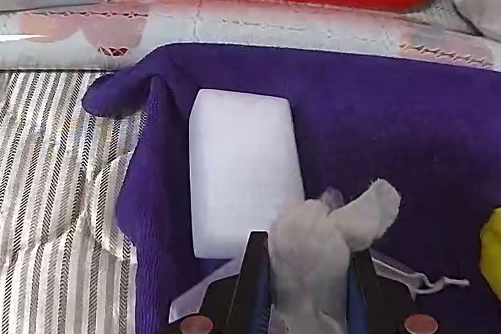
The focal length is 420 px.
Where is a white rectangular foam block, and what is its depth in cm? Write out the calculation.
Location: (244, 162)
Endpoints: (189, 175), (301, 172)
Span in pixels = √((301 − 189)² + (175 − 172)²) = 112 px
Physical span ≈ 5.3 cm
Distance = focal length × physical span ÷ span in pixels = 420 × 5.3 ÷ 112 = 19.9 cm
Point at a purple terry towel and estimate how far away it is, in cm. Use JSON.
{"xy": [450, 128], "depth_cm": 28.3}
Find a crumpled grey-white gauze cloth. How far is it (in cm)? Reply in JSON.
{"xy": [327, 258], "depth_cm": 11.3}
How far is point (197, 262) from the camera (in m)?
0.18
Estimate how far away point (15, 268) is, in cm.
17.3
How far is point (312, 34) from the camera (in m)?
0.26
